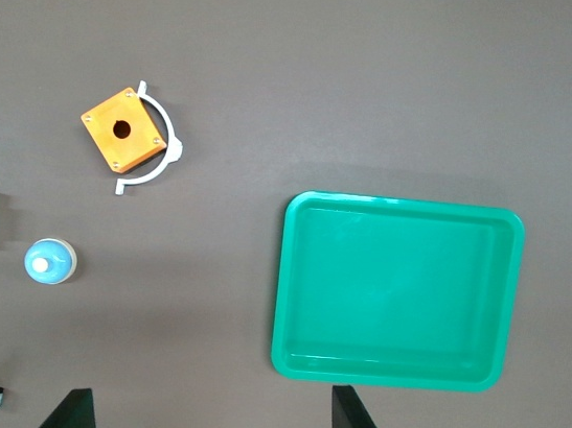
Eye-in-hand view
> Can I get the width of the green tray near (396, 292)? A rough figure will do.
Approx. 0.33 m.
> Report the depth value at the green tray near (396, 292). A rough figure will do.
Approx. 0.58 m.
